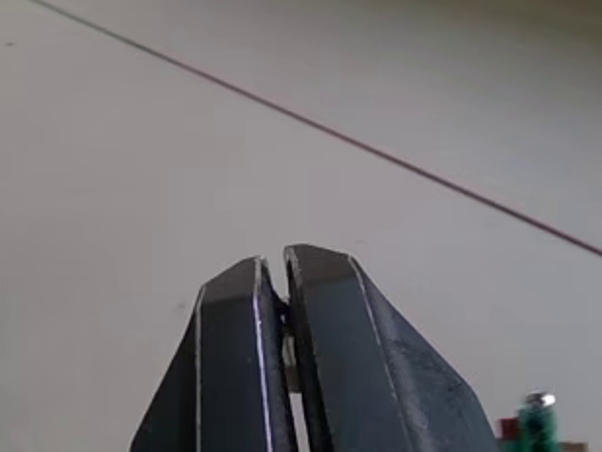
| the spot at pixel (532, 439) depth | 18.4 cm. |
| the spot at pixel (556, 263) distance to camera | 24.3 cm. |
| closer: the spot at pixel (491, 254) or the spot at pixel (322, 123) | The spot at pixel (491, 254). |
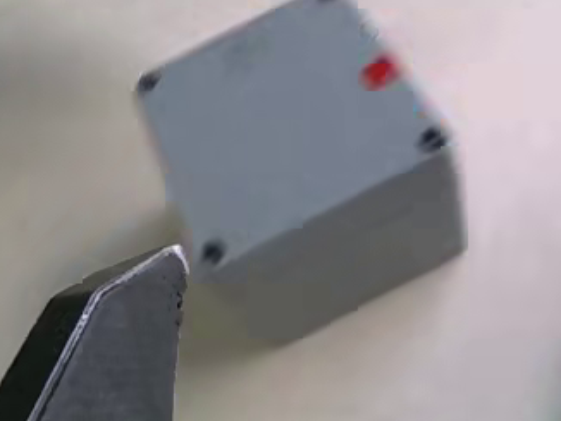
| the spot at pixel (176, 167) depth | 17.9 cm. |
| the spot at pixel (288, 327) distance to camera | 20.1 cm. |
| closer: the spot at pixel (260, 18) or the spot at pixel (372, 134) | The spot at pixel (372, 134). |
